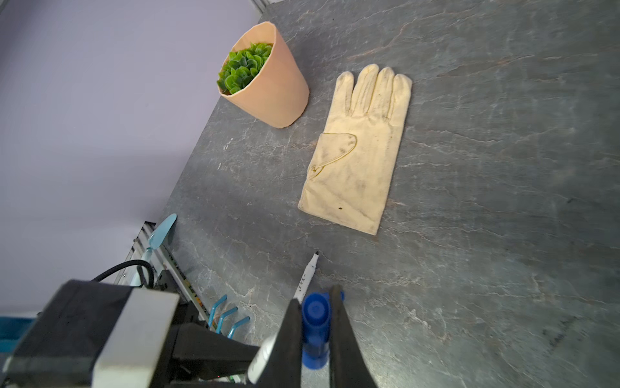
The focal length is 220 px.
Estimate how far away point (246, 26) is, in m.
0.680
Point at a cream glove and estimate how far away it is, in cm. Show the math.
Pixel: (354, 159)
Endpoints: (336, 222), (379, 72)
Apparent size = sqrt((379 - 336)^2 + (222 - 72)^2) = 156 px
True size: about 23.1 cm
Distance = focal length * true size / apparent size = 220 * 23.1 / 156 = 32.6 cm
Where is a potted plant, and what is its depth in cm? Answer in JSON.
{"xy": [270, 92], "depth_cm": 34.9}
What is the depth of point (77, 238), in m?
0.546
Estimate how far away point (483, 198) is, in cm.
23.4
